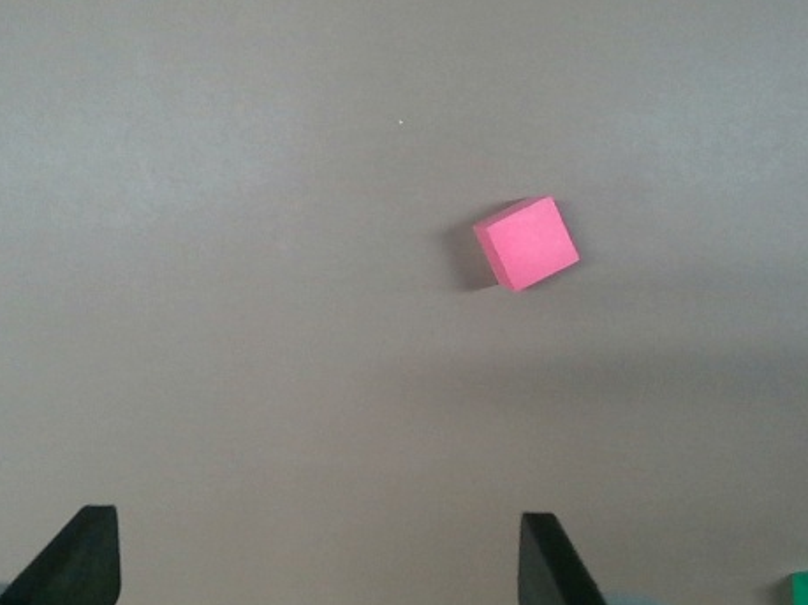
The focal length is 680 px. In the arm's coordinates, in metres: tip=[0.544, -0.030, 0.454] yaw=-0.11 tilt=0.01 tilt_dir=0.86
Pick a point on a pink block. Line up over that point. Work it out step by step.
Pink block: at (527, 245)
Going straight down, the gripper lands at: (349, 321)
Error right in the picture ≈ 0.147 m
Error up in the picture ≈ 0.066 m
Picture right, in the arm's axes = (cos(yaw), sin(yaw)) = (cos(-0.11), sin(-0.11)) = (0.994, -0.110)
Picture up, in the arm's axes = (-sin(yaw), cos(yaw)) = (0.110, 0.994)
Move = error right * picture right + error up * picture up = 0.147 * (0.994, -0.110) + 0.066 * (0.110, 0.994) = (0.153, 0.049) m
Target = tip + move = (0.544, -0.030) + (0.153, 0.049) = (0.697, 0.019) m
Length of the move = sqrt(0.153^2 + 0.049^2) = 0.161 m
Lined up before the move (within 0.02 m)? 0.161 >= 0.02, so no
